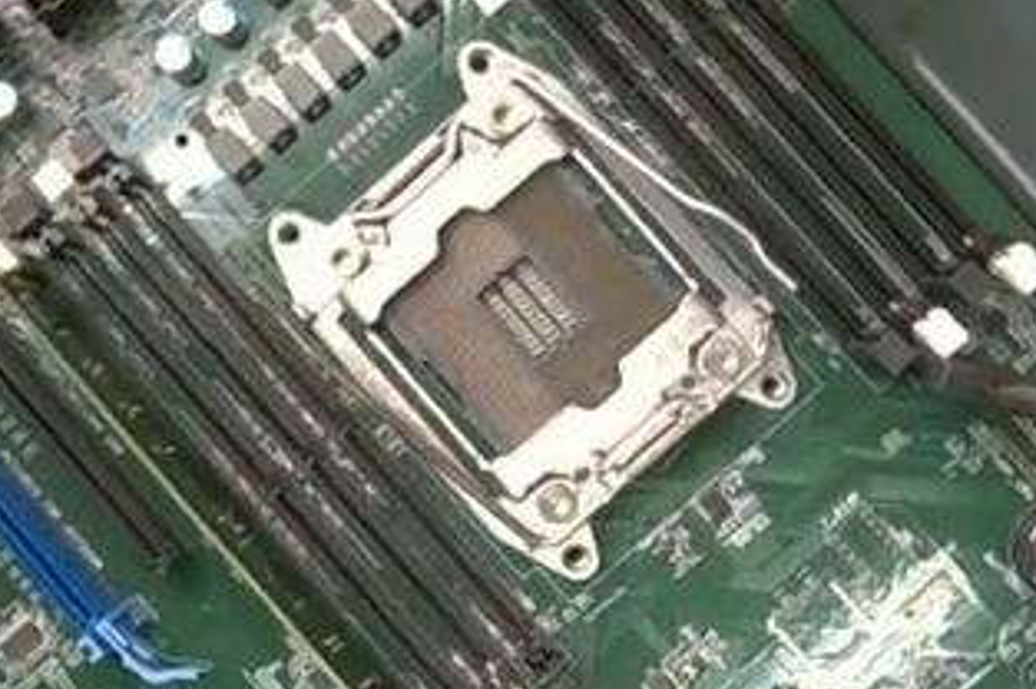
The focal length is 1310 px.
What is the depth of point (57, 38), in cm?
29.6
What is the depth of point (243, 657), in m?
0.293
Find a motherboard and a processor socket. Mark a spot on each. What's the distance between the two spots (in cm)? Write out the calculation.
Motherboard: pixel (369, 283), depth ~ 28.4 cm
Processor socket: pixel (524, 306), depth ~ 28.5 cm
Difference in the image plane ~ 3.4 cm
Depth difference = 28.5 - 28.4 = 0.1 cm
Total distance = sqrt(difference in the image plane**2 + depth difference**2) = sqrt(3.4**2 + 0.1**2) = 3.4 cm
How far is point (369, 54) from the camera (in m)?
0.290
